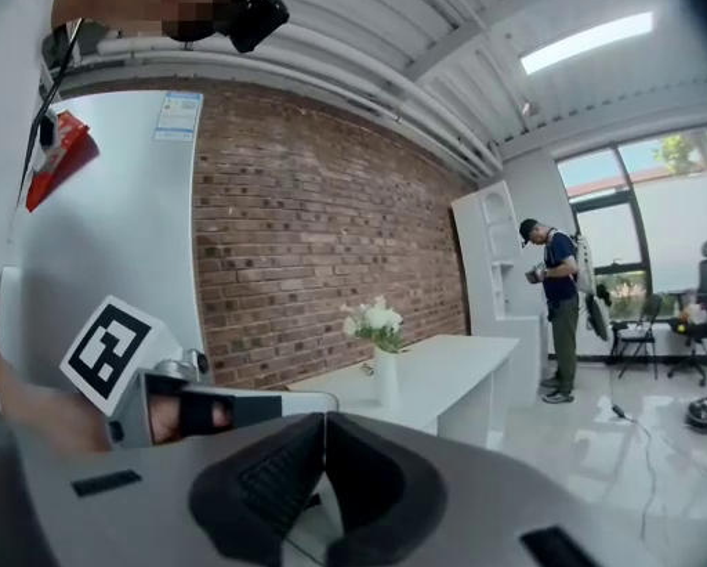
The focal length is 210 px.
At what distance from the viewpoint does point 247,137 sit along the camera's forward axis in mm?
897

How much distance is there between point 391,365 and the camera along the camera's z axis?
1.996 feet

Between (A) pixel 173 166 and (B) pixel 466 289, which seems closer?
(A) pixel 173 166

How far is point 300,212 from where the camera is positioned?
1021 millimetres

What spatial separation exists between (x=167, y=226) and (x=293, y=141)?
111.4 cm

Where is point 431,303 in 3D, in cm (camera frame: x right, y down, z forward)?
(60.9, 14.8, 159.7)

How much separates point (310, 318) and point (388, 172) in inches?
49.12

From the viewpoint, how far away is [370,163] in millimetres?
1411

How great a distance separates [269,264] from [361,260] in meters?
0.530

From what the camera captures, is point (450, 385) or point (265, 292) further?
point (265, 292)

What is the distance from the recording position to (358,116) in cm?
144.9

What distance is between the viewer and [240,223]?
2.730ft

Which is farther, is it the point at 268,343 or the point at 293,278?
the point at 293,278

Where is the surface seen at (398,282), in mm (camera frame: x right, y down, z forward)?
(298, -6, 1388)

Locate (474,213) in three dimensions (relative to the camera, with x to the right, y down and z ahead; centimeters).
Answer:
(109.9, -64.3, 177.8)

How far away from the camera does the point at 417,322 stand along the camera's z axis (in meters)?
1.462

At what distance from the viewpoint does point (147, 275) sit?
19.5cm

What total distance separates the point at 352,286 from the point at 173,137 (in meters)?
0.998

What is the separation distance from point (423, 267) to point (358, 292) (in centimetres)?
67.6

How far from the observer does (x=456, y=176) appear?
7.722ft

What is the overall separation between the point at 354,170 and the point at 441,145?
4.268 ft

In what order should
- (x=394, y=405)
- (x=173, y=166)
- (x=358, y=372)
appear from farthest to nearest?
(x=358, y=372), (x=394, y=405), (x=173, y=166)

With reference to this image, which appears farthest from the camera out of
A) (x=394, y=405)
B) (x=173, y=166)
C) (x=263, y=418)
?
(x=394, y=405)
